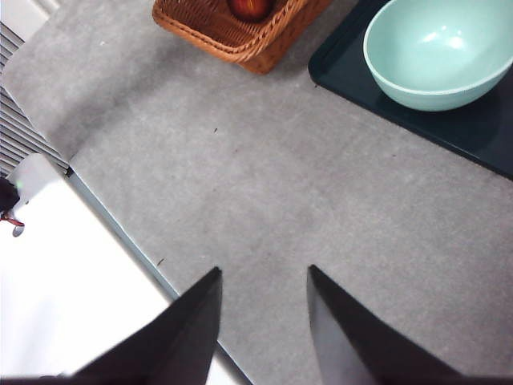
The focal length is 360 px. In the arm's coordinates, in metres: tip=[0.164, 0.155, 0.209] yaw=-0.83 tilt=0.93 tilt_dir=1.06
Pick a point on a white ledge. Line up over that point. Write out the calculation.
White ledge: pixel (72, 305)
Going straight down, the gripper lands at: (356, 340)
Error right in the image ≈ -0.293 m
Error up in the image ≈ 0.043 m
Image right, in the arm's axes = (cos(yaw), sin(yaw)) = (cos(-0.83), sin(-0.83)) = (0.675, -0.738)
Image up, in the arm's axes = (-sin(yaw), cos(yaw)) = (0.738, 0.675)
Move = error right × image right + error up × image up = -0.293 × (0.675, -0.738) + 0.043 × (0.738, 0.675) = (-0.166, 0.245) m
New position = tip + move = (0.164, 0.155) + (-0.166, 0.245) = (-0.002, 0.400) m
Length of the move = √((-0.166)² + 0.245²) = 0.296 m
Lined up to begin with (within 0.02 m)? 0.296 ≥ 0.02, so no
